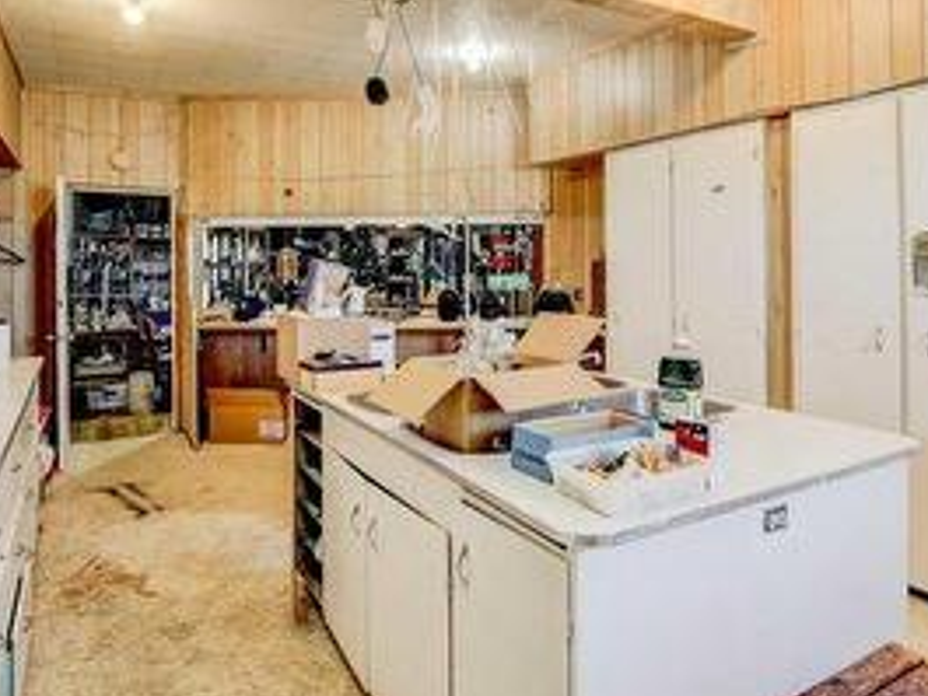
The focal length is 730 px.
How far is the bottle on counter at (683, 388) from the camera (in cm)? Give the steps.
Edges: (681, 337), (681, 424)
True size ~ 21.9 cm
Size in pixels = 424 - 337 = 87 px
Depth = focal length * true size / size in pixels = 730 * 21.9 / 87 = 183.8 cm
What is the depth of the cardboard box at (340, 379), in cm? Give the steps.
Edges: (295, 377), (381, 379)
True size ~ 32.2 cm
Size in pixels = sqrt((381 - 295)**2 + (379 - 377)**2) = 86 px
Depth = focal length * true size / size in pixels = 730 * 32.2 / 86 = 273.3 cm
